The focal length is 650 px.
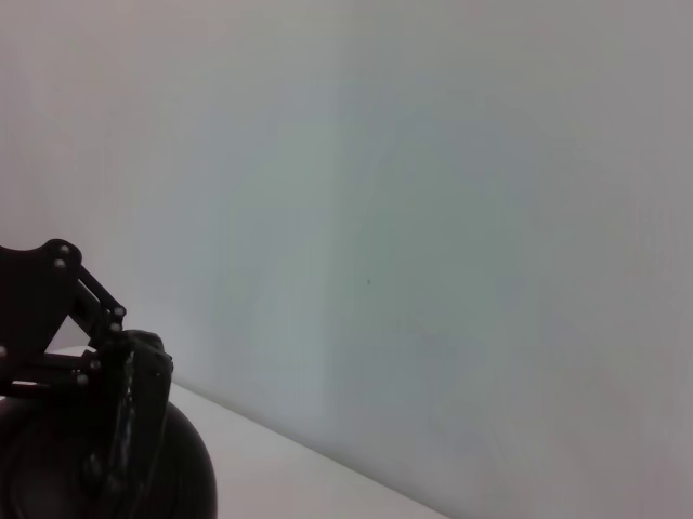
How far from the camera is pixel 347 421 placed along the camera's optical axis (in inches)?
20.80

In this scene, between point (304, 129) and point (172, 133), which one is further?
point (172, 133)

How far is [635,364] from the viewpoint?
14.60 inches

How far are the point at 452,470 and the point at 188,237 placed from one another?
0.322 metres

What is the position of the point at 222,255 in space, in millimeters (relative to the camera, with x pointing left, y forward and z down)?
(119, 594, -5)

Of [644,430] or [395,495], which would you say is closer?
[644,430]

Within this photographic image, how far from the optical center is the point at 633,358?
0.371 metres

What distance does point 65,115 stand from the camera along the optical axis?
72.1cm

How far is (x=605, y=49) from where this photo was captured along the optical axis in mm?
348

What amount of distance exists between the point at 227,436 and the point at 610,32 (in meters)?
0.433

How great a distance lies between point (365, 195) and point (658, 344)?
0.701ft

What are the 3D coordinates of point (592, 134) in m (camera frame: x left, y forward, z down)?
(-0.130, 0.361, -0.069)

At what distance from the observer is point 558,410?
1.333 ft

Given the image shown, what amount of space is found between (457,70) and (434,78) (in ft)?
0.055

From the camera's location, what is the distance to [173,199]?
625mm

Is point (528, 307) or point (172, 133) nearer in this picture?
point (528, 307)

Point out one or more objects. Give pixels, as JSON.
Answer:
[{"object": "pot", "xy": [179, 476]}, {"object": "handle", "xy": [131, 416]}]

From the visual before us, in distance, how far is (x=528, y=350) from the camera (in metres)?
0.411
